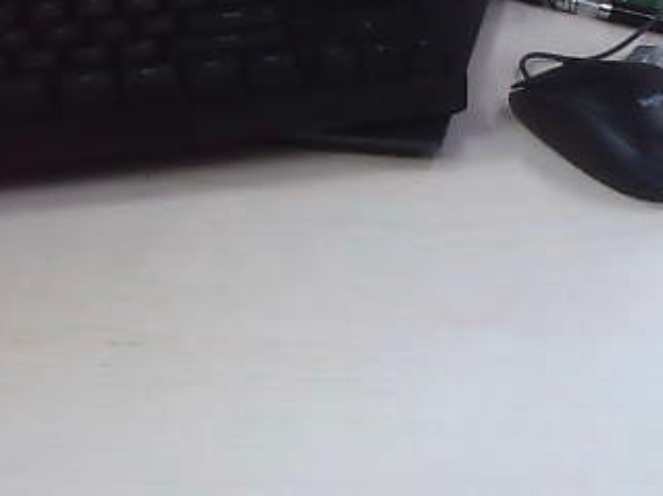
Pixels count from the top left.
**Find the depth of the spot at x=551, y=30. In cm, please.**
Approximately 53.8 centimetres

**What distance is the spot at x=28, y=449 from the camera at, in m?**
Approximately 0.285 metres

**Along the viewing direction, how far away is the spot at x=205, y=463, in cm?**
Approximately 27.7 centimetres

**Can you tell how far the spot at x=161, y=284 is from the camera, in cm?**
Approximately 34.9 centimetres

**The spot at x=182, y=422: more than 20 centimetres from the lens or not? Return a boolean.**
True

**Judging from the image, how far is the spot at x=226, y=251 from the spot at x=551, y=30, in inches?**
Approximately 10.6 inches

